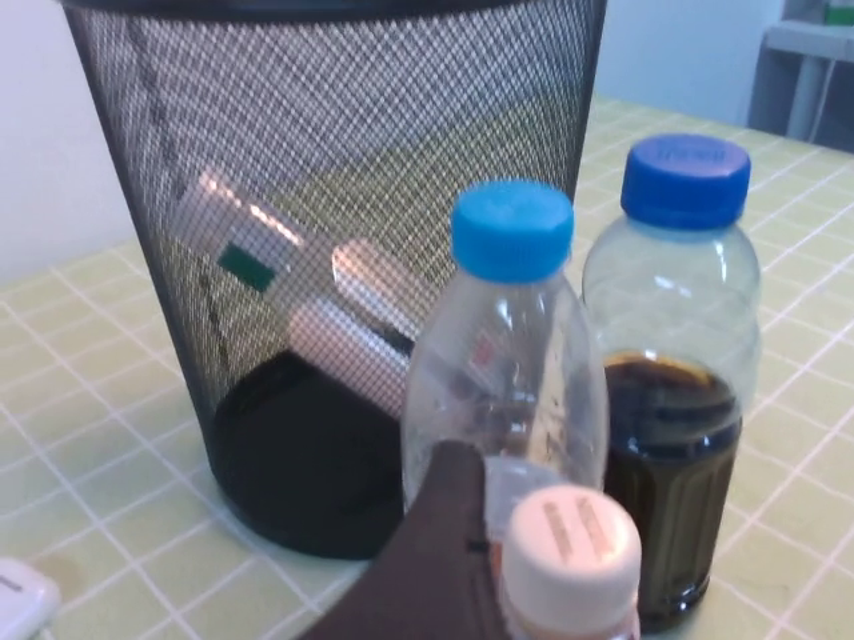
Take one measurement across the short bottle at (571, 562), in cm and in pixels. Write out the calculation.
Physical span: about 3.2 cm
Opposite edges: (502, 562), (639, 562)
Span in the image = 639 - 502 = 137 px
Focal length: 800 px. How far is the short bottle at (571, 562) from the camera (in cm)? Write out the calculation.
Depth = focal length * physical span / span in the image = 800 * 3.2 / 137 = 18.7 cm
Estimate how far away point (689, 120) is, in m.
0.894
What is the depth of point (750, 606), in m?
0.368
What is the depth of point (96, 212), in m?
0.682
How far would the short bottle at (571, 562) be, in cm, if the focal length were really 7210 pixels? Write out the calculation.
Depth = focal length * physical span / span in the image = 7210 * 3.2 / 137 = 168.4 cm
